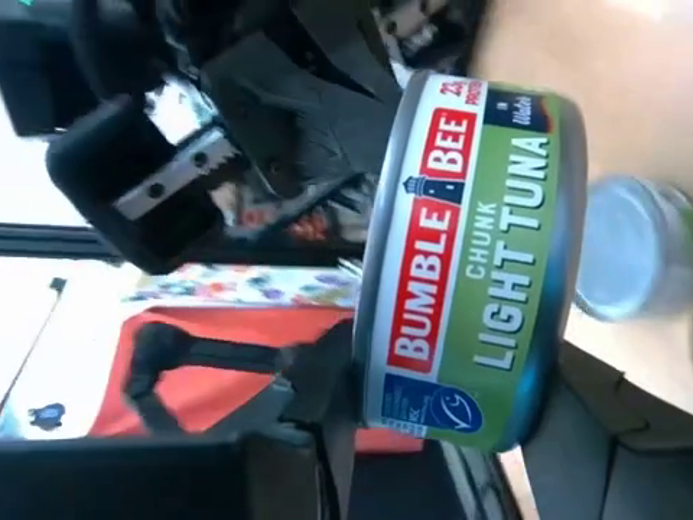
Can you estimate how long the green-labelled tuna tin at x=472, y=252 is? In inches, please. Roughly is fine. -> 3
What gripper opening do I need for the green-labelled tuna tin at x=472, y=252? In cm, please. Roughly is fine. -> 3
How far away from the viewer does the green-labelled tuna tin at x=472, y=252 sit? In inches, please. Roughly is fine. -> 3
